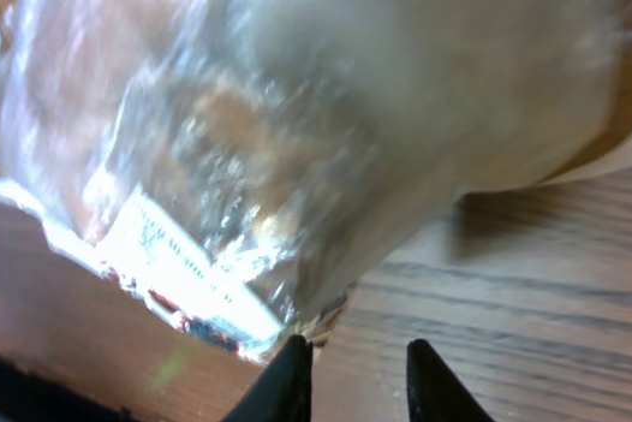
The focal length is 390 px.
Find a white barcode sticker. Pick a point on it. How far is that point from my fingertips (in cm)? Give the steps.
Where the fingertips would meet: pixel (369, 357), depth ≈ 9.5 cm
White barcode sticker: pixel (148, 247), depth ≈ 8.4 cm
Ahead = object depth − fingertip depth = 8.4 − 9.5 = -1.1 cm
Right of the fingertips ≈ -4.8 cm
Down from the fingertips ≈ -2.8 cm
Straight-line distance = √(ahead² + right² + down²) = √((-1.1)² + (-4.8)² + (-2.8)²) = 5.7 cm
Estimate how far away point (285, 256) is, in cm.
7.8
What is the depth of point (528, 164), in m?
0.068
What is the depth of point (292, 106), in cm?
6.8
